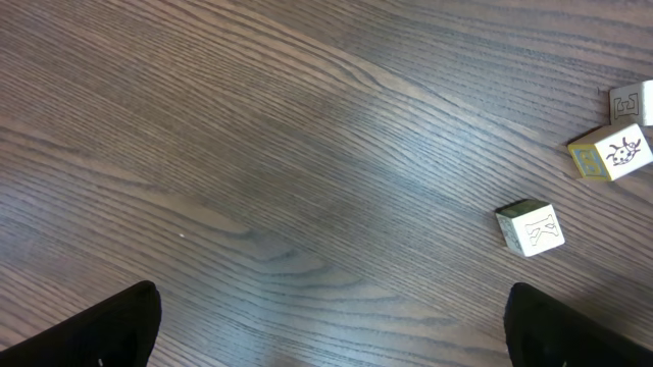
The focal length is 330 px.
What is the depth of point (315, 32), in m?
0.26
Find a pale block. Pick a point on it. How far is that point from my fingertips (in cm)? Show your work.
Where the fingertips would meet: at (324, 301), depth ≈ 9.5 cm
Pale block: at (631, 98), depth ≈ 23.1 cm
Ahead = object depth − fingertip depth = 23.1 − 9.5 = 13.6 cm
Right of the fingertips ≈ 21.5 cm
Down from the fingertips ≈ -9.4 cm
Total distance = √(ahead² + right² + down²) = √(13.6² + 21.5² + (-9.4)²) = 27.1 cm
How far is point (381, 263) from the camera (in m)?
0.27
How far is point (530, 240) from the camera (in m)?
0.23
